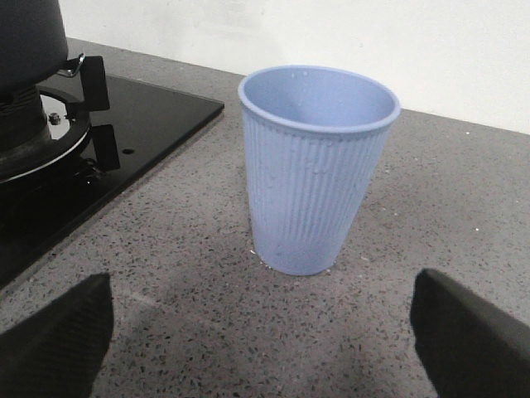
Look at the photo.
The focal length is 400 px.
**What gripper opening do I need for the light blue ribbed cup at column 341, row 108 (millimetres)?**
Something like 66mm.

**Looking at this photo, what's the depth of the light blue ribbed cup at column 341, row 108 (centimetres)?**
22.7cm from the camera.

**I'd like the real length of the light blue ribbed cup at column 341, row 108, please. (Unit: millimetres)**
Roughly 115mm at its longest.

